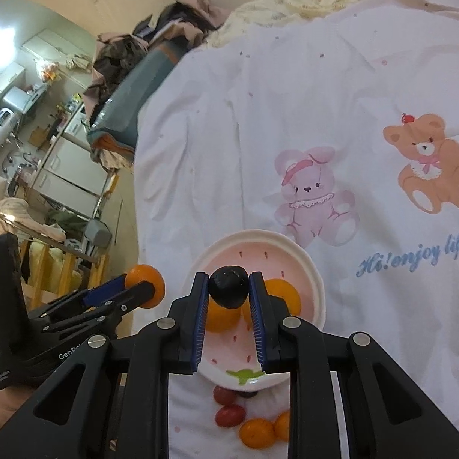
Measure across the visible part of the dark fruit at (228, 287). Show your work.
Real size ~ 2.4 cm
Endpoints: (228, 265), (228, 309)
Size in pixels = 309 - 265 = 44 px
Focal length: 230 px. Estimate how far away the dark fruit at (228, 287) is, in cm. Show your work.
Depth = focal length * real size / size in pixels = 230 * 2.4 / 44 = 12.5 cm
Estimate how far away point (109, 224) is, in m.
1.920
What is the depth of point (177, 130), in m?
0.484
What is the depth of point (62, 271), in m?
1.366
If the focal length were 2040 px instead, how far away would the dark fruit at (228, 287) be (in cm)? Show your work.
Depth = focal length * real size / size in pixels = 2040 * 2.4 / 44 = 111.3 cm
